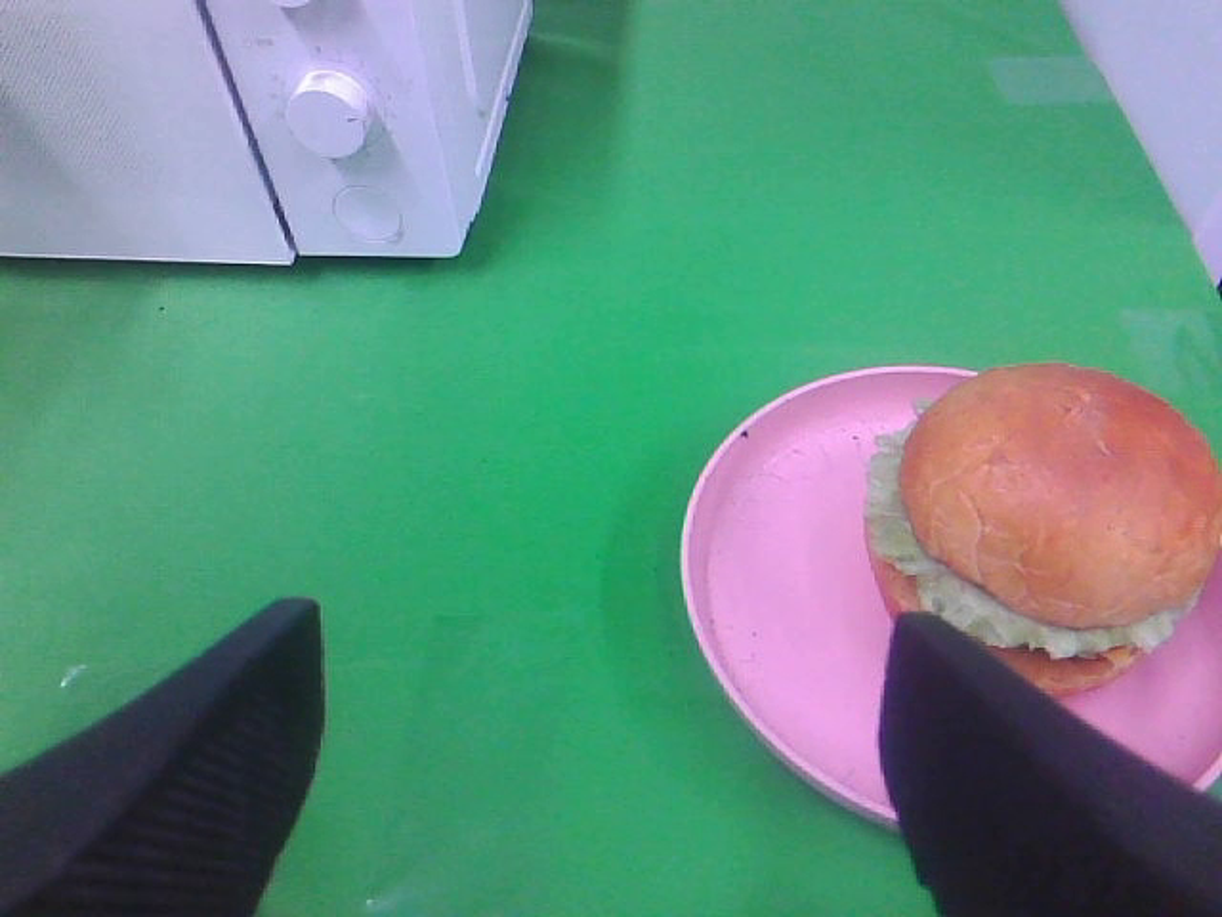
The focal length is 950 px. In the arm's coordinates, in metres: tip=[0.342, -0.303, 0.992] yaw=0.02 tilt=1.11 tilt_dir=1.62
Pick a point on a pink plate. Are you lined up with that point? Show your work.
Pink plate: pixel (785, 572)
Spot straight below the gripper: below the picture
Gap right in the picture ≈ 0.067 m
Gap up in the picture ≈ 0.165 m
Picture right, in the arm's axes = (cos(yaw), sin(yaw)) = (cos(0.02), sin(0.02)) = (1.000, 0.020)
Picture up, in the arm's axes = (-sin(yaw), cos(yaw)) = (-0.020, 1.000)
Move = gap right × picture right + gap up × picture up = 0.067 × (1.000, 0.020) + 0.165 × (-0.020, 1.000) = (0.064, 0.166) m
New position = tip + move = (0.342, -0.303) + (0.064, 0.166) = (0.406, -0.137) m
Length of the move = √(0.064² + 0.166²) = 0.178 m
Lined up (within 0.02 m)? 0.178 ≥ 0.02, so no
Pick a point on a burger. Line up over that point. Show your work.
Burger: pixel (1049, 516)
Spot straight below the gripper: below the picture
Gap right in the picture ≈ 0.137 m
Gap up in the picture ≈ 0.125 m
Picture right, in the arm's axes = (cos(yaw), sin(yaw)) = (cos(0.02), sin(0.02)) = (1.000, 0.020)
Picture up, in the arm's axes = (-sin(yaw), cos(yaw)) = (-0.020, 1.000)
Move = gap right × picture right + gap up × picture up = 0.137 × (1.000, 0.020) + 0.125 × (-0.020, 1.000) = (0.135, 0.128) m
New position = tip + move = (0.342, -0.303) + (0.135, 0.128) = (0.477, -0.175) m
Length of the move = √(0.135² + 0.128²) = 0.186 m
Lined up already (within 0.02 m)? 0.186 ≥ 0.02, so no
